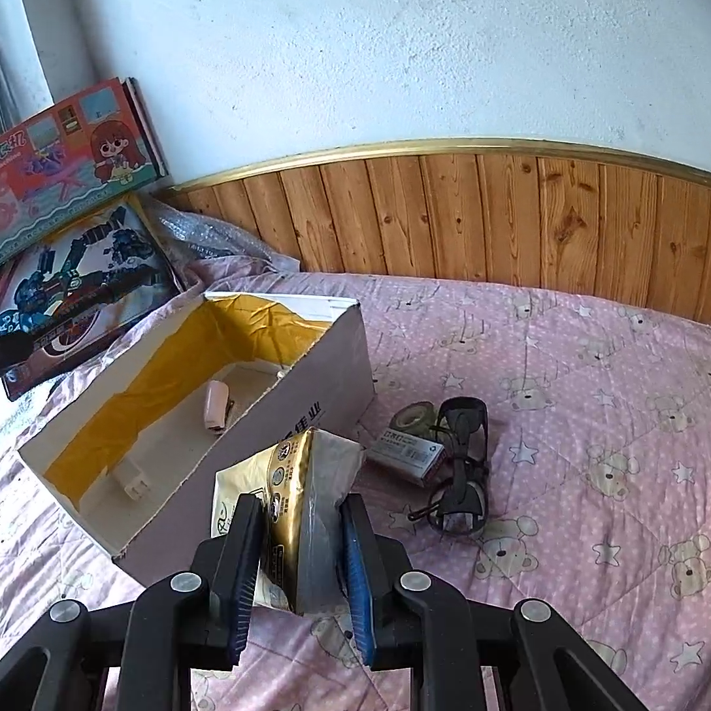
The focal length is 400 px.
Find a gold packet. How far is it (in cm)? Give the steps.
Pixel: (298, 493)
Endpoints: (275, 586), (292, 436)
Span in pixels = √((292 − 275)² + (586 − 436)²) = 151 px
True span ≈ 4.4 cm
Depth = focal length × true span / span in pixels = 400 × 4.4 / 151 = 11.7 cm
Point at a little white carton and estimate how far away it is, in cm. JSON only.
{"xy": [406, 458], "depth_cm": 34.1}
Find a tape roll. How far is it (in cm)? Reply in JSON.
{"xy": [413, 415], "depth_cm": 39.1}
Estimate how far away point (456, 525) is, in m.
0.286
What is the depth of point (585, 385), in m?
0.364
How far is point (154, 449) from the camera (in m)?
0.467
